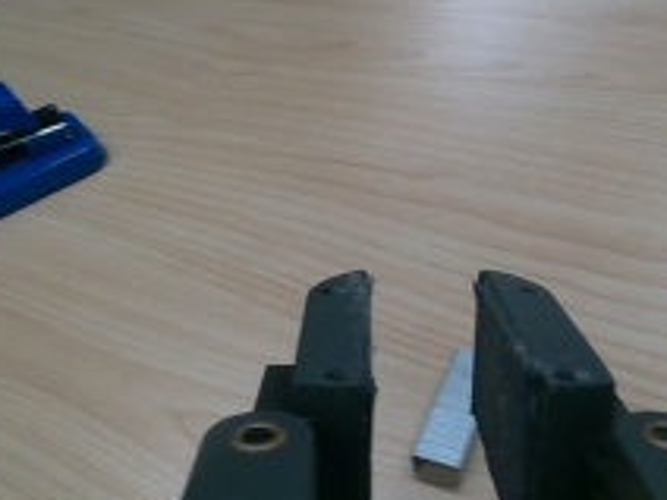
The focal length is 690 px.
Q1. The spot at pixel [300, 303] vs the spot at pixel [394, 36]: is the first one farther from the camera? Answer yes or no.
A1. no

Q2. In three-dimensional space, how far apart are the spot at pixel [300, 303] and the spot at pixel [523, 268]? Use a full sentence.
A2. As the crow flies, the spot at pixel [300, 303] to the spot at pixel [523, 268] is 2.9in.

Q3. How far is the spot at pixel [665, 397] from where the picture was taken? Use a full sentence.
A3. From where the picture was taken, the spot at pixel [665, 397] is about 6.8in away.

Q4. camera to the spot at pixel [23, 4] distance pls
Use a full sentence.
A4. Relative to the camera, the spot at pixel [23, 4] sits at a depth of 19.3in.

